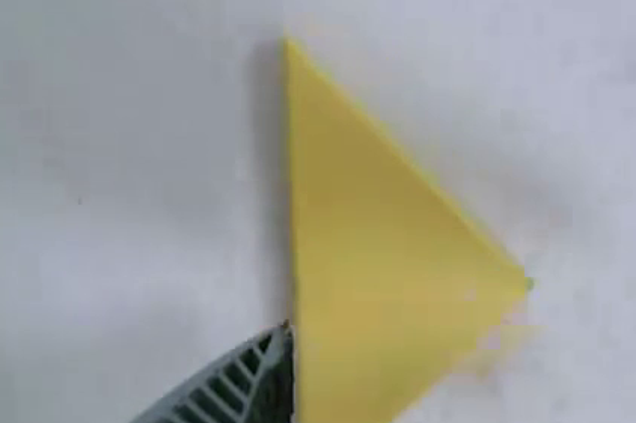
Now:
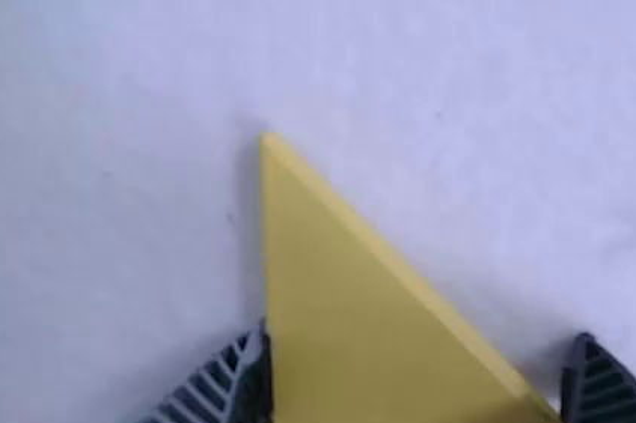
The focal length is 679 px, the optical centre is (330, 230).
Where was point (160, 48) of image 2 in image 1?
out of view
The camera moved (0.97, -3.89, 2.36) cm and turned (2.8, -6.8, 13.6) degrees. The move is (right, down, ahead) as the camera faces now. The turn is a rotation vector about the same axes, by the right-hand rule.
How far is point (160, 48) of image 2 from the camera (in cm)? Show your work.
Match in image 1: out of view, so can't triangulate
Estimated depth ≈ 10.5 cm
